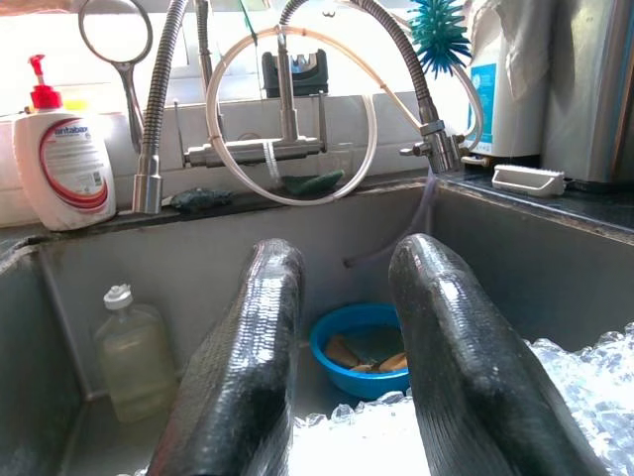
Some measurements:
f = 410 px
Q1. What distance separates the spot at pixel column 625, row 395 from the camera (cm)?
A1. 12.6

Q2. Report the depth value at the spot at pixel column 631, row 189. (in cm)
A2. 43.3

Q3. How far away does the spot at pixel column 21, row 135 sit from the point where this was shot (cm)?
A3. 43.0

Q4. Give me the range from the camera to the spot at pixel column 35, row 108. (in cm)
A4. 44.5

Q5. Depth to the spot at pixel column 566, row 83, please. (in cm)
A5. 45.6

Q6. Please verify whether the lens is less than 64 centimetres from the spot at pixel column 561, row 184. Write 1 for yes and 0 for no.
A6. 1

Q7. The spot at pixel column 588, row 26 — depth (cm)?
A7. 42.3

